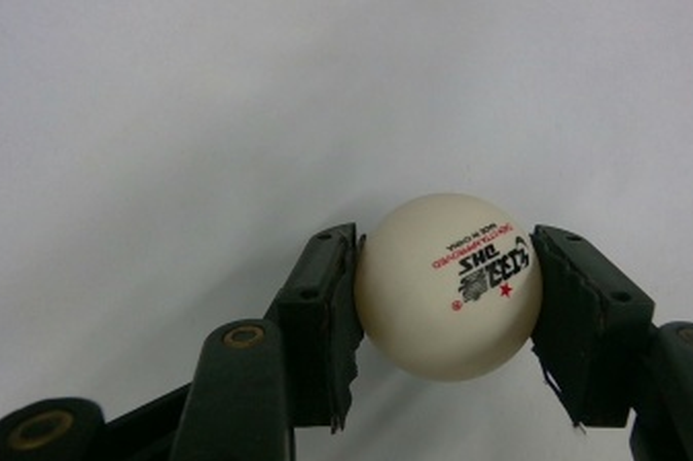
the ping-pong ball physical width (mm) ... 33
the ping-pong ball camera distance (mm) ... 70
